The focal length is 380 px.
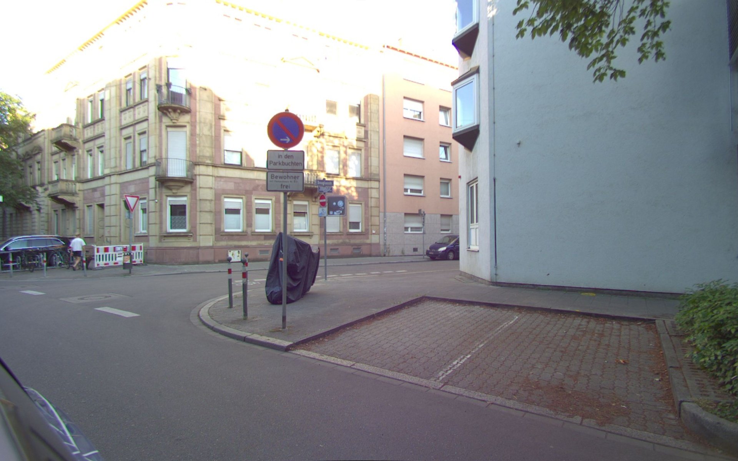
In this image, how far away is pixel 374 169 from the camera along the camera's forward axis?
25872 mm

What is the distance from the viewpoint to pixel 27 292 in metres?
10.9

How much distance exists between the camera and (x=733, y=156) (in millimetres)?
7395

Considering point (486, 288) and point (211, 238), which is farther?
point (211, 238)

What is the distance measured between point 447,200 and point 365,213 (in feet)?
24.9

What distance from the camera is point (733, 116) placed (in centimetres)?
737

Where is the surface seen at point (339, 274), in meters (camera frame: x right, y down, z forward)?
(-1.01, 1.86, 16.02)

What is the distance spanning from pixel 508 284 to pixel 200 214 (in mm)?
15956

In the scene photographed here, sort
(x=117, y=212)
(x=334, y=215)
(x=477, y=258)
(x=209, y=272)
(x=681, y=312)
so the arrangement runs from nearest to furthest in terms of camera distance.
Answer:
(x=681, y=312), (x=477, y=258), (x=334, y=215), (x=209, y=272), (x=117, y=212)

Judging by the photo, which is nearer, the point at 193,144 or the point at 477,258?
the point at 477,258

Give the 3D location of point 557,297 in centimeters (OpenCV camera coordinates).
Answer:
(421, 143, 831)

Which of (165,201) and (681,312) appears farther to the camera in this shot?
(165,201)

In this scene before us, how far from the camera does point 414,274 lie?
15.4m

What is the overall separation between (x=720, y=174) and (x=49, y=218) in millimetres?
37656

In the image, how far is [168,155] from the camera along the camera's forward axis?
19886mm

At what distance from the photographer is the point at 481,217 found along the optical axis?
10.9m

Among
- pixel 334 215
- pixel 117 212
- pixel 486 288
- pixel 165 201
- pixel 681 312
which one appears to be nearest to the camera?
pixel 681 312

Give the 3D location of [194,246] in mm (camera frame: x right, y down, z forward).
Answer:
(-8706, 872, 19789)

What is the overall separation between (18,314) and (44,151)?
97.5 ft

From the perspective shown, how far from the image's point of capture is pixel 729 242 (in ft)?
24.3

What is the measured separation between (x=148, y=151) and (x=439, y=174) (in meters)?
19.3

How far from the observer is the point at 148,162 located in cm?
2014

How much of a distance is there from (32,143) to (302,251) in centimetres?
3537
